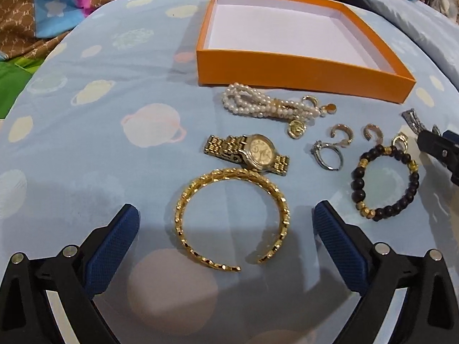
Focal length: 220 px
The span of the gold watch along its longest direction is 52 millimeters.
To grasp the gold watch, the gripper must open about 19 millimeters.
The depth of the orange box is 224 millimeters.
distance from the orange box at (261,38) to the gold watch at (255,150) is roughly 157 millimeters
